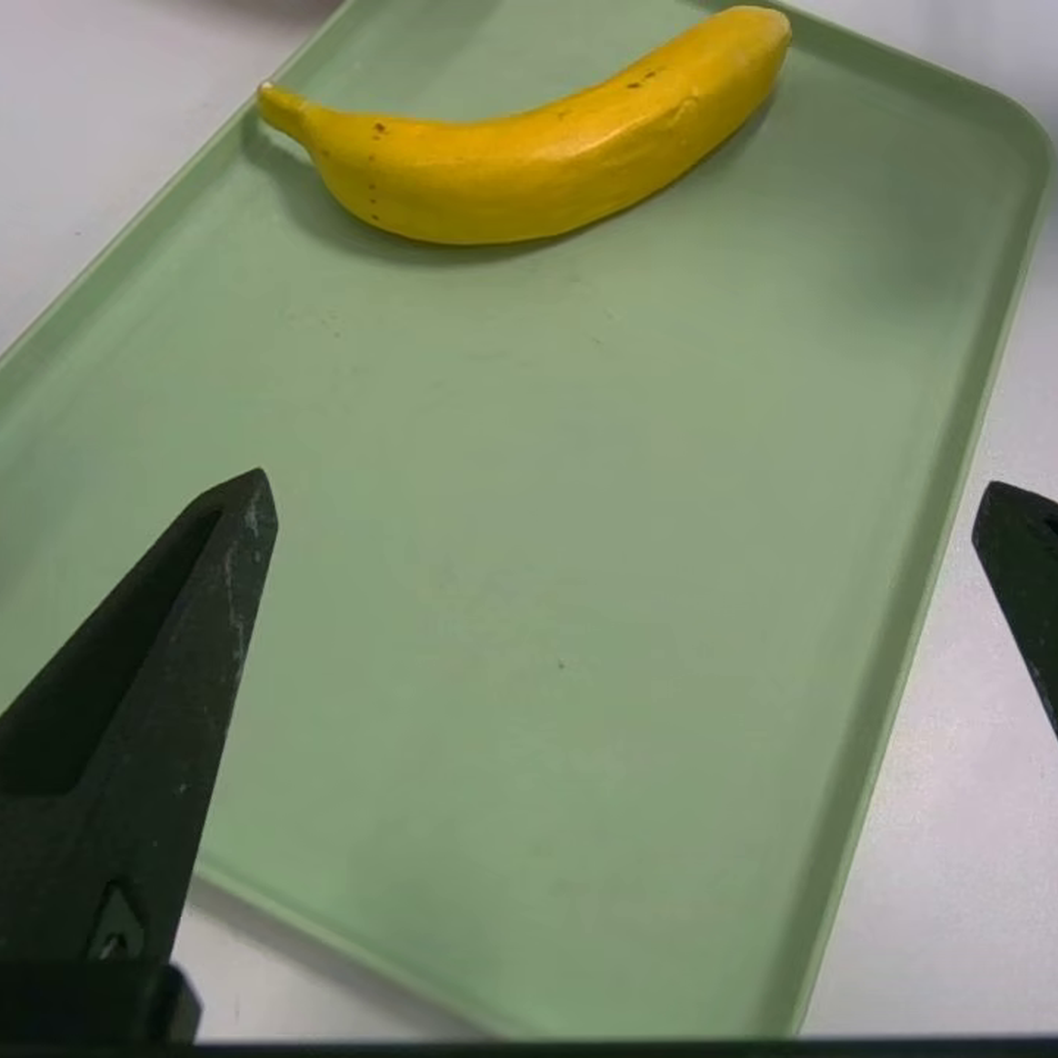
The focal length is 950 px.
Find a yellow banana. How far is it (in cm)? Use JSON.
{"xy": [526, 147], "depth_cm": 29.9}
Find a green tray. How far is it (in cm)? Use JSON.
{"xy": [498, 589], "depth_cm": 27.0}
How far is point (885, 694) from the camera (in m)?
0.266
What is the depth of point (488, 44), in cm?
37.1
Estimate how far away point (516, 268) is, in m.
0.322
